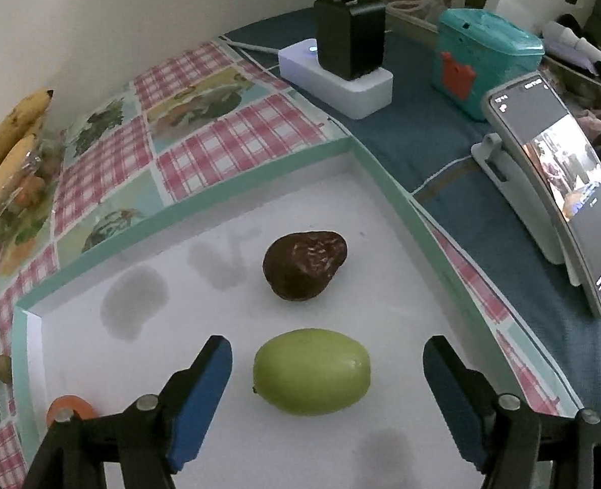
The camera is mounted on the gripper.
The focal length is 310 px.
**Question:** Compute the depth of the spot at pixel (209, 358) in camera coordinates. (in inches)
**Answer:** 3.5 inches

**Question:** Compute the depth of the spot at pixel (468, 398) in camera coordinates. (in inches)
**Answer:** 2.6 inches

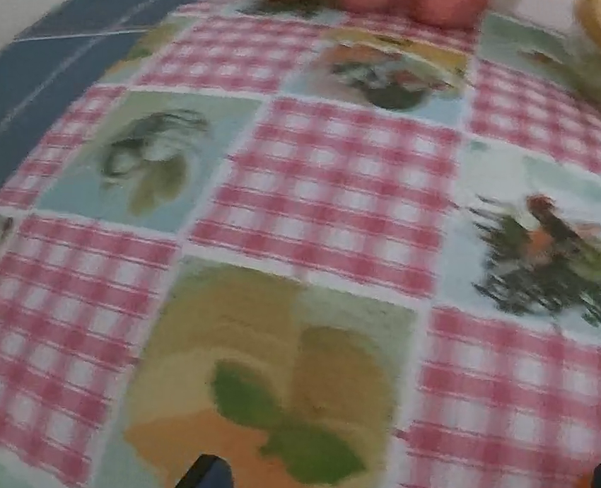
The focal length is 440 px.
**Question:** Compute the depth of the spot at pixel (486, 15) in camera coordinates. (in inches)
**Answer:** 15.5 inches

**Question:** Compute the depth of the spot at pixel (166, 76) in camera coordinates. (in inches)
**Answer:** 12.3 inches

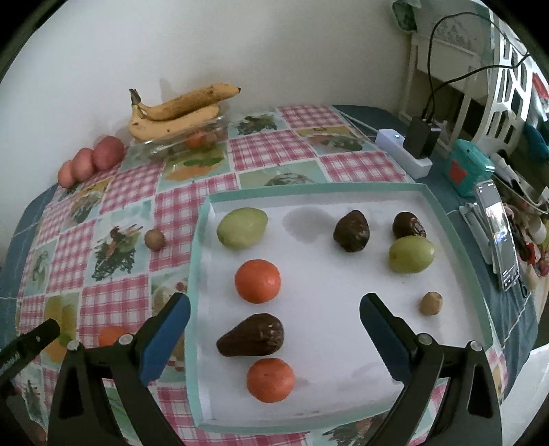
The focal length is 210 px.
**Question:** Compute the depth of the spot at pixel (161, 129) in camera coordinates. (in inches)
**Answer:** 11.2 inches

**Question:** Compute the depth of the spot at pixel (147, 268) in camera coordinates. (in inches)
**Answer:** 8.3 inches

